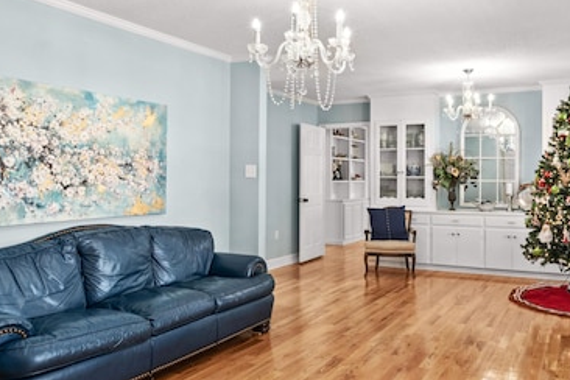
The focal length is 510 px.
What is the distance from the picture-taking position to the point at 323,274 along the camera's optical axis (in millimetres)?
6859

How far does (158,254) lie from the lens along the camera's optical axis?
14.0ft

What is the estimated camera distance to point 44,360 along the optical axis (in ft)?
8.92

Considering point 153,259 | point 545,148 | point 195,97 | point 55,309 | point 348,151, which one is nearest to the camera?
point 55,309

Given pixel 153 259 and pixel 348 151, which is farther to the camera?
pixel 348 151

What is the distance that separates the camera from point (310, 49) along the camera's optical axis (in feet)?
10.2

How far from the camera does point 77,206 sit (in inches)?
165

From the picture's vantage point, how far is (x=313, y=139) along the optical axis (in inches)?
326

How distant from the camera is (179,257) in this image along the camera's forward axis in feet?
14.4

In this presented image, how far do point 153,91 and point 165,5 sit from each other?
973 mm

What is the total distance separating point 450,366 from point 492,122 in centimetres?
485

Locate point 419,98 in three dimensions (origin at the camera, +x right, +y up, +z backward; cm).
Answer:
(209, 141, -768)

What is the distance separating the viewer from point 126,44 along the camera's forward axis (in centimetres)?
465

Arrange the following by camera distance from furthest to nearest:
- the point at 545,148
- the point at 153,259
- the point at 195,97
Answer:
1. the point at 545,148
2. the point at 195,97
3. the point at 153,259

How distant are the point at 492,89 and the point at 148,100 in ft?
16.2

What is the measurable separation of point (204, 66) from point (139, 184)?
153cm

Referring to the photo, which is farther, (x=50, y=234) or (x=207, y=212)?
(x=207, y=212)

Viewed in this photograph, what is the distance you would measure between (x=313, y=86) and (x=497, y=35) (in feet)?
11.6

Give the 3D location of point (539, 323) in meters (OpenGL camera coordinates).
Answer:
(2.30, -1.20, -4.37)

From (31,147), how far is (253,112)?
7.72ft

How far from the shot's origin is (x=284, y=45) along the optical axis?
3.23 m

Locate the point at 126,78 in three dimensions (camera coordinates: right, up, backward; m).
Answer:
(-1.36, 0.97, -4.65)

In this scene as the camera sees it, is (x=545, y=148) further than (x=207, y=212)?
Yes
